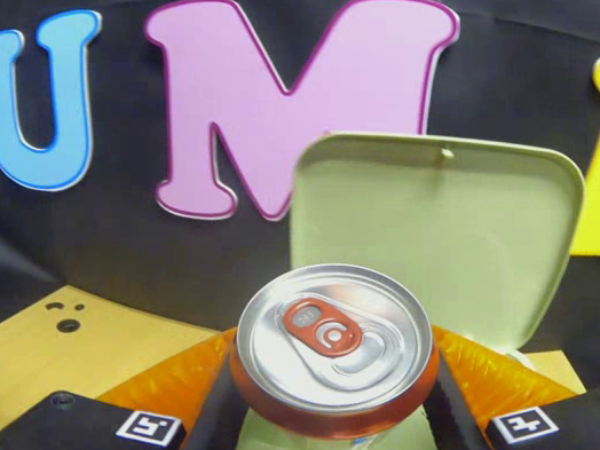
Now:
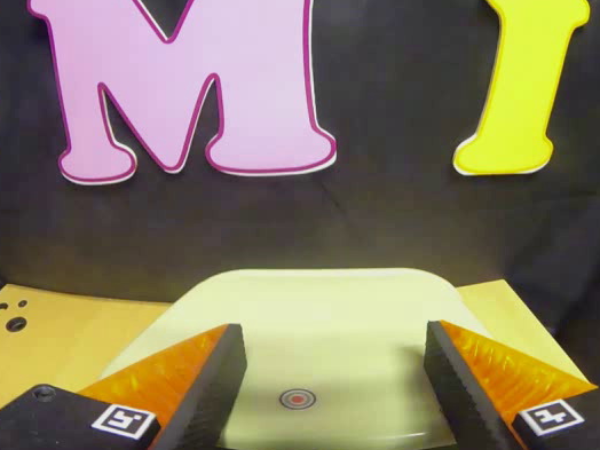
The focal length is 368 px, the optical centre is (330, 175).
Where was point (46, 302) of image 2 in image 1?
[105, 311]
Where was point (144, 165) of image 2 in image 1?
[244, 208]
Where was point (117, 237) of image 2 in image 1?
[198, 267]
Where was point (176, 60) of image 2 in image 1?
[293, 113]
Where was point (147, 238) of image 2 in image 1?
[229, 273]
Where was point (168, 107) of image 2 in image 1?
[278, 157]
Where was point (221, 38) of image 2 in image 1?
[341, 98]
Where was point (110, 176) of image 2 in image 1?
[207, 213]
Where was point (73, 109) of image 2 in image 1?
[181, 142]
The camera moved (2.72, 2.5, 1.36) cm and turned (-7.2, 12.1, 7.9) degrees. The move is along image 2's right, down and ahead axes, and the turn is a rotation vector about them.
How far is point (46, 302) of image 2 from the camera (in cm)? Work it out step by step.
Same point in image 1: (105, 311)
Lens distortion: too large to triangulate
Estimated depth ~ 58.3 cm
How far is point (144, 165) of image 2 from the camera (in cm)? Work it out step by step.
Same point in image 1: (244, 208)
Lens distortion: too large to triangulate
Estimated depth ~ 40.0 cm
